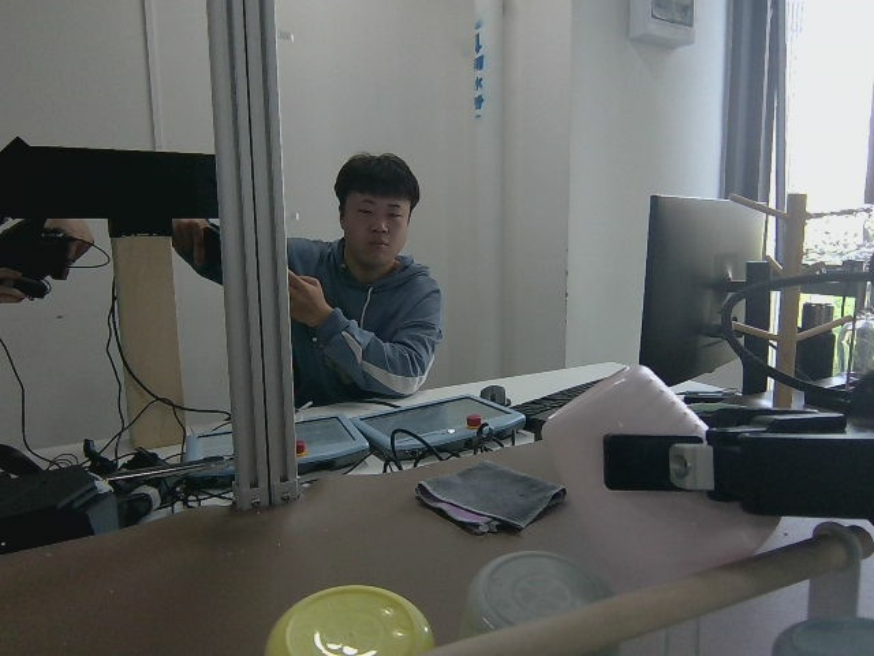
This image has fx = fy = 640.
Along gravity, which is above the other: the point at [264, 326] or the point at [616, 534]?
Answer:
point at [264, 326]
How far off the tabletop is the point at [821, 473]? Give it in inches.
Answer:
8.2
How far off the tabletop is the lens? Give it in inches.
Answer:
11.7
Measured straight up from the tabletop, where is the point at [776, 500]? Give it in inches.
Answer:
7.8
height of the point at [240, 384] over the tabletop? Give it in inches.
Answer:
5.5
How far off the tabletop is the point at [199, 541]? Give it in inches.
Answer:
0.0
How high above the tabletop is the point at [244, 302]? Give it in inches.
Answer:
8.8
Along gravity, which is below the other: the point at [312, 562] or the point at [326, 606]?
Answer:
point at [312, 562]
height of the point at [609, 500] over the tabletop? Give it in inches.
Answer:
7.0
